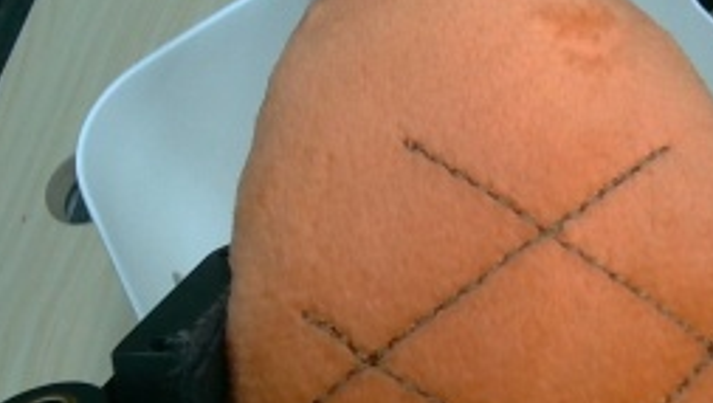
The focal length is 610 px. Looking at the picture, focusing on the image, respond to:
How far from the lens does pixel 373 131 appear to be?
0.066m

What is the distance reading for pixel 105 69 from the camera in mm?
419

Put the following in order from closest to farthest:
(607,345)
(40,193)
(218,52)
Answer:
(607,345) → (218,52) → (40,193)

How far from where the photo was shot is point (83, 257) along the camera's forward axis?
364 millimetres

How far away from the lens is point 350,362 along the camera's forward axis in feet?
0.203

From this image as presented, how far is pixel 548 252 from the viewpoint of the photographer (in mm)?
59

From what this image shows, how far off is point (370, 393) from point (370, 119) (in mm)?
29

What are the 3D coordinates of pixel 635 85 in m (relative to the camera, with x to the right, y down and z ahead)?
(0.030, -0.013, 0.064)

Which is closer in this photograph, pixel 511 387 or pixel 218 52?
pixel 511 387

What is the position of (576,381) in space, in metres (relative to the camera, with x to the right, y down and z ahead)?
(0.021, 0.018, 0.056)

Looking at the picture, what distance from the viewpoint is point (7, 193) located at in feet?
1.285

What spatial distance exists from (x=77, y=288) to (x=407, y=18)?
334 millimetres

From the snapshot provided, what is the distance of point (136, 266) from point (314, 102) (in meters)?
0.147

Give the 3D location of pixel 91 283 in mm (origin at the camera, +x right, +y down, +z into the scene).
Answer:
(-143, 46, 356)

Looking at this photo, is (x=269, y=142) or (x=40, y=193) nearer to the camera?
(x=269, y=142)

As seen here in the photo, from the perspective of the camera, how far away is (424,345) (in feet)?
0.197

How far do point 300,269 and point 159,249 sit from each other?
17.3 centimetres

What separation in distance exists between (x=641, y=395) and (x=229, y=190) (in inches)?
9.23

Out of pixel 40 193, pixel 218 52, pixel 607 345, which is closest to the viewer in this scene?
pixel 607 345

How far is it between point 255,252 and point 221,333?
1.2 centimetres

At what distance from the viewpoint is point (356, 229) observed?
0.211 feet

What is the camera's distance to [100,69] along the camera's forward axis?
1.378 feet

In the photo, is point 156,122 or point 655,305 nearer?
point 655,305
